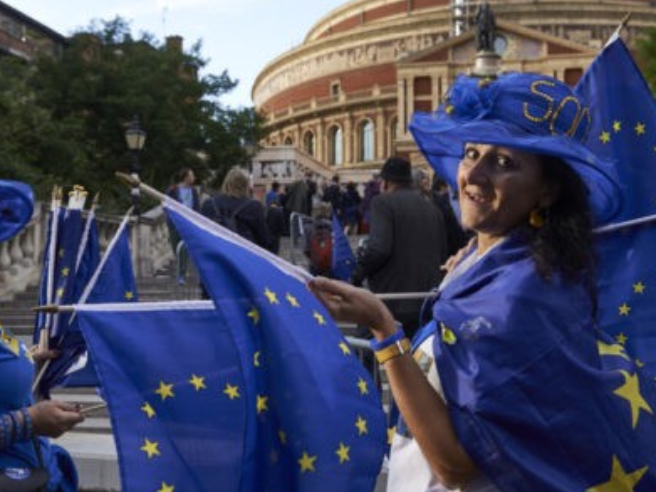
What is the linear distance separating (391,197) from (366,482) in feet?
15.6

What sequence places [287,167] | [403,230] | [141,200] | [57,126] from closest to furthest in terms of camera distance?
[403,230]
[141,200]
[57,126]
[287,167]

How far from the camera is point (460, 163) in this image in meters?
2.27

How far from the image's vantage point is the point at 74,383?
3.15 metres

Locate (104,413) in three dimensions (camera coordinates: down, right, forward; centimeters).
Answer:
(143, -191, 784)

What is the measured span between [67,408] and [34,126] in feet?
97.1

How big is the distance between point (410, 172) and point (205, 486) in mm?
5204

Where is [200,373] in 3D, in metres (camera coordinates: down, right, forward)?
(0.36, -0.36, 2.57)

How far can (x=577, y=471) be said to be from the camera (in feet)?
6.18

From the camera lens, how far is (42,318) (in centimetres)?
315

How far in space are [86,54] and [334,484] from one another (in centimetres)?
3843

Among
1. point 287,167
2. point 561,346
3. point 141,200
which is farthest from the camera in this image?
point 287,167

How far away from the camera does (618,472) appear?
6.29ft

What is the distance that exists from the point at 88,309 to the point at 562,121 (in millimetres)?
1317

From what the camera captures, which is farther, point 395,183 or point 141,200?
point 141,200

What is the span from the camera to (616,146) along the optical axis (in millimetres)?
3055

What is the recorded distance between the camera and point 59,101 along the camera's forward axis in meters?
37.2

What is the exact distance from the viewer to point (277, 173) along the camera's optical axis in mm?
52223

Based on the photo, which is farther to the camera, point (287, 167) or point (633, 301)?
point (287, 167)

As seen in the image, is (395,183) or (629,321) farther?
(395,183)

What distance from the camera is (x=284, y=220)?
18008mm

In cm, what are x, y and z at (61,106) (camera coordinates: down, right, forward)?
(-561, -1075, 3727)

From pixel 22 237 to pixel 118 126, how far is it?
2333 cm
